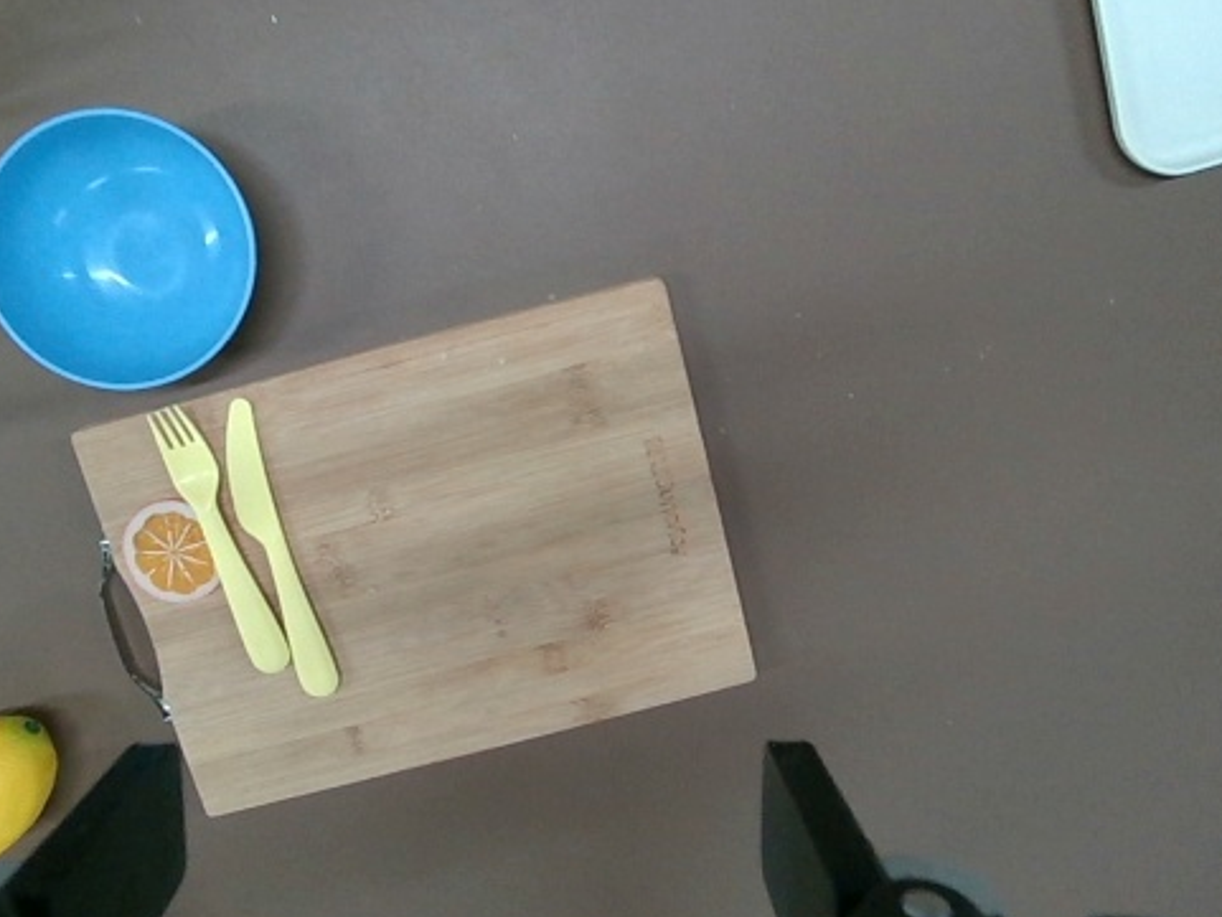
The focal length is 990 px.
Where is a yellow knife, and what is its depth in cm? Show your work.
Location: (250, 481)
Edge pixels: (228, 415), (321, 695)
Apparent size = √((321 - 228)² + (695 - 415)²) = 295 px
Physical size ≈ 16.4 cm
Depth = focal length · physical size / apparent size = 990 · 16.4 / 295 = 55.0 cm
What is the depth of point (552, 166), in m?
0.519
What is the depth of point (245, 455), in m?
0.524
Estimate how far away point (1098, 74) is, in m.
0.518
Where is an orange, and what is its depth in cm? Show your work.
Location: (163, 544)
Edge pixels: (149, 507), (181, 601)
Apparent size = √((181 - 149)² + (601 - 507)²) = 99 px
Physical size ≈ 5.5 cm
Depth = focal length · physical size / apparent size = 990 · 5.5 / 99 = 55.0 cm
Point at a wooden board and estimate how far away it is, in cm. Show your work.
Location: (496, 494)
Edge pixels: (145, 620), (710, 479)
Apparent size = √((710 - 145)² + (620 - 479)²) = 582 px
Physical size ≈ 32.0 cm
Depth = focal length · physical size / apparent size = 990 · 32.0 / 582 = 54.4 cm
